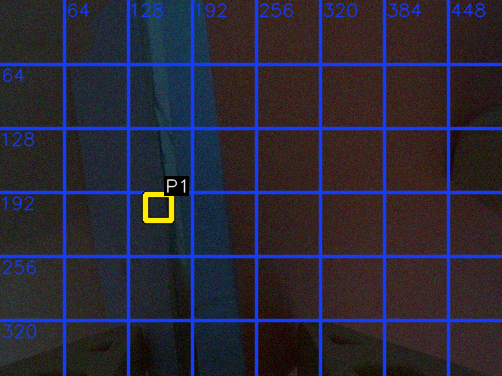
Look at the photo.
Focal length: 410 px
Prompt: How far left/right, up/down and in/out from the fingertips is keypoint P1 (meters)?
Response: left 0.010 meters / up 0.038 meters / back 0.006 meters

